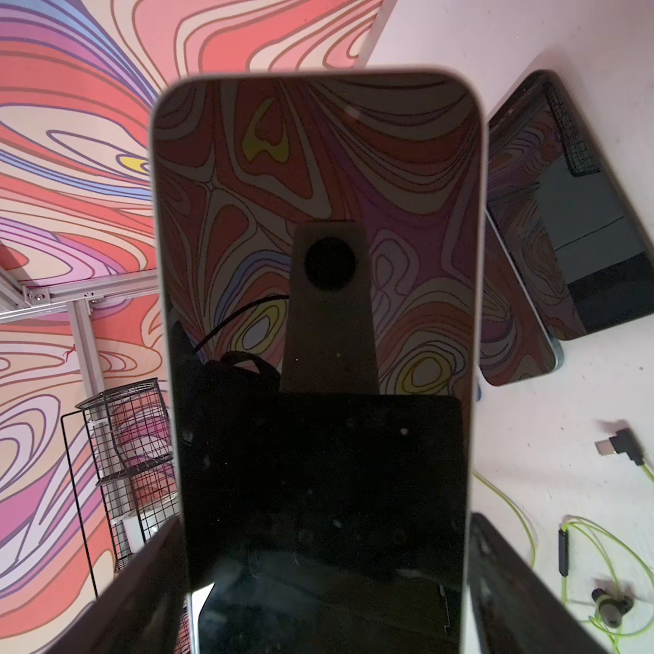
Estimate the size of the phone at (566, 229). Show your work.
Physical span ~ 15.1 cm
Edges: (500, 107), (618, 323)
Span in the image = sqrt((618 - 500)**2 + (323 - 107)**2) = 246 px
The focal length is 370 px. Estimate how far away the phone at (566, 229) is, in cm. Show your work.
Depth = focal length * physical span / span in the image = 370 * 15.1 / 246 = 22.7 cm
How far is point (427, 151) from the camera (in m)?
0.083
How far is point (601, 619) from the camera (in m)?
0.254
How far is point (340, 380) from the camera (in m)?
0.092
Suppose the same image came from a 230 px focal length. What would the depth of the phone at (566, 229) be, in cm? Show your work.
Depth = focal length * physical span / span in the image = 230 * 15.1 / 246 = 14.1 cm
